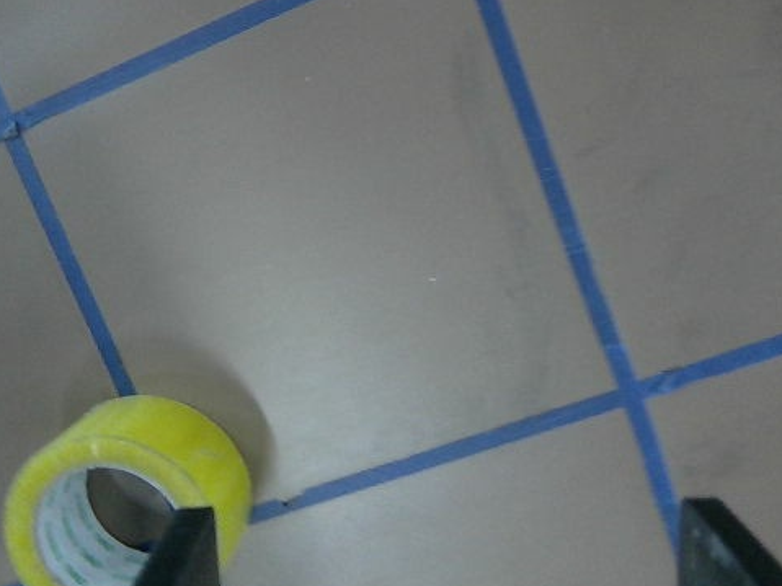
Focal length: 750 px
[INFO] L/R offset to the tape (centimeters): 12.3 to the left
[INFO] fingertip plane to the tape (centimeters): 19.9
